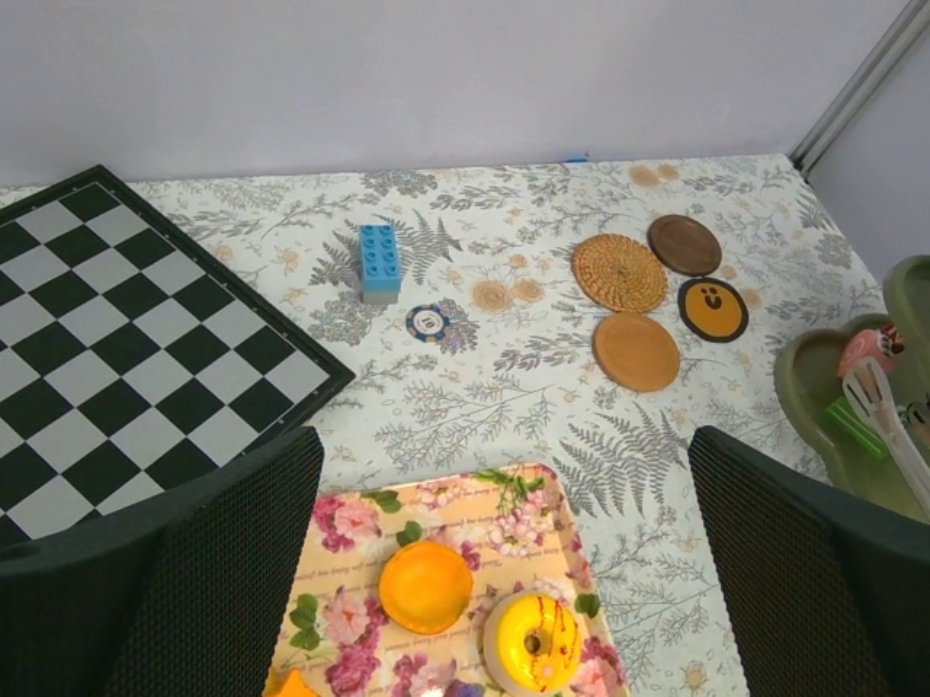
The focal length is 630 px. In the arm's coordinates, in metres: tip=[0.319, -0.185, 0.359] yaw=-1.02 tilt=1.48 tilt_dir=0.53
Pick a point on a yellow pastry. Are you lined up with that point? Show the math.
Yellow pastry: pixel (534, 635)
Spot straight below the gripper: (389, 656)
Error right in the picture ≈ 0.095 m
Error up in the picture ≈ 0.013 m
Picture right, in the arm's axes = (cos(yaw), sin(yaw)) = (cos(-1.02), sin(-1.02)) = (0.523, -0.852)
Picture up, in the arm's axes = (-sin(yaw), cos(yaw)) = (0.852, 0.523)
Move = error right × picture right + error up × picture up = 0.095 × (0.523, -0.852) + 0.013 × (0.852, 0.523) = (0.061, -0.074) m
New position = tip + move = (0.319, -0.185) + (0.061, -0.074) = (0.380, -0.259) m
Distance to move = √(0.061² + (-0.074)²) = 0.096 m
Lined up (within 0.02 m)? 0.096 ≥ 0.02, so no
